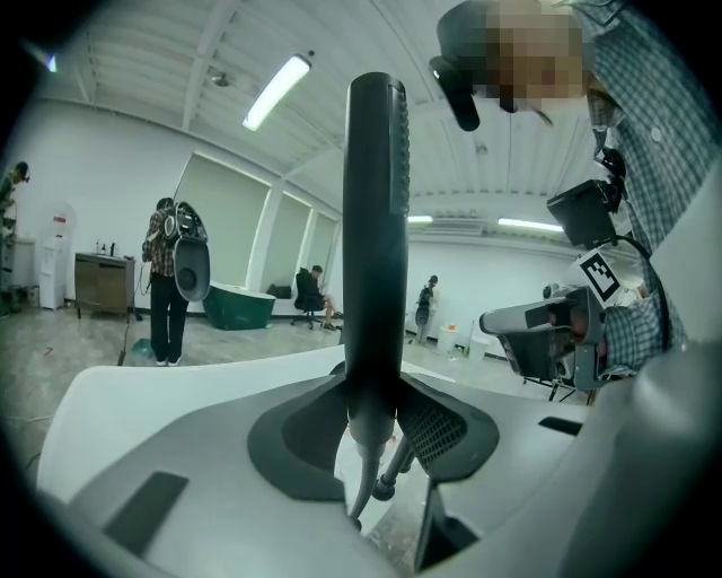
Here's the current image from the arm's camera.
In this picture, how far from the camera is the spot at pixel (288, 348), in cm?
209.5

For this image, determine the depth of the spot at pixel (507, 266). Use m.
3.123

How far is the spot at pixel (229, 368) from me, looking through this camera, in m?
0.555

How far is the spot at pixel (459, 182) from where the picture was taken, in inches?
88.1

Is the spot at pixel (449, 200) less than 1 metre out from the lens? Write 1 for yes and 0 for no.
0

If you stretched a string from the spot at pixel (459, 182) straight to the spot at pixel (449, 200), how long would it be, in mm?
396

